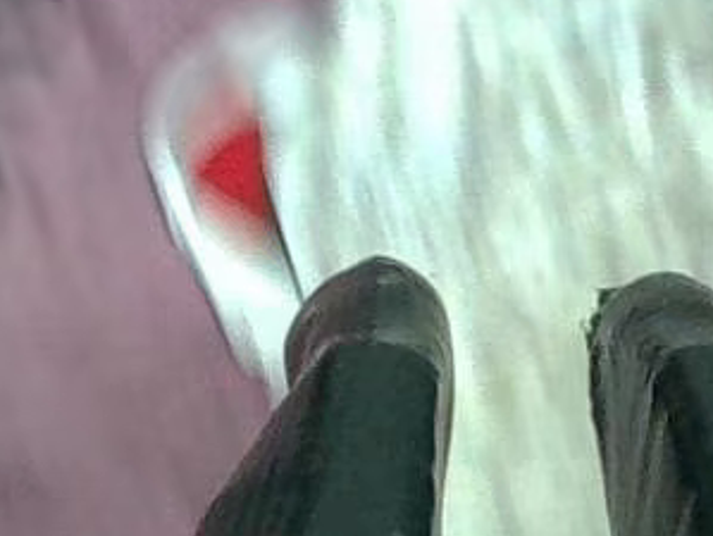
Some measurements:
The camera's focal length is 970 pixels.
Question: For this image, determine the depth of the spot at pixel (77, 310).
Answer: Around 22.2 cm.

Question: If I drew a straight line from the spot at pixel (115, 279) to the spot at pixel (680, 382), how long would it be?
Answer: Around 17.8 cm.

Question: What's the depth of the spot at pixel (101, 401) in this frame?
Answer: Around 21.6 cm.

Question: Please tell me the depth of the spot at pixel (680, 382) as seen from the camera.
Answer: Around 7.2 cm.

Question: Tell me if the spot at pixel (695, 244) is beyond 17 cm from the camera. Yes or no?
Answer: Yes.

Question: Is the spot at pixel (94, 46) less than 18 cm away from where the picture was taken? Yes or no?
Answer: No.

